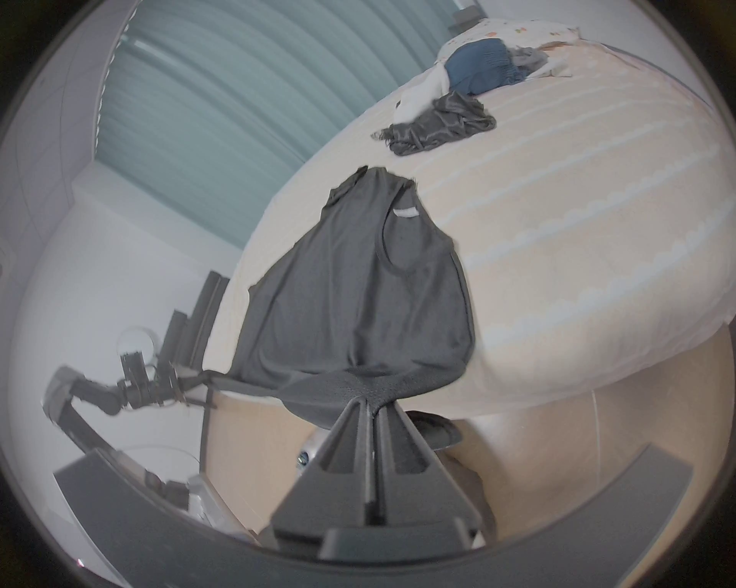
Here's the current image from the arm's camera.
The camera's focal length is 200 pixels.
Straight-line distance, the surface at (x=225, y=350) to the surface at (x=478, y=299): 77.6 cm.
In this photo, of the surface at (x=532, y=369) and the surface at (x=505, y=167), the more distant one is the surface at (x=505, y=167).
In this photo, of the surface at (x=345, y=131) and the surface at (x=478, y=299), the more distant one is the surface at (x=345, y=131).
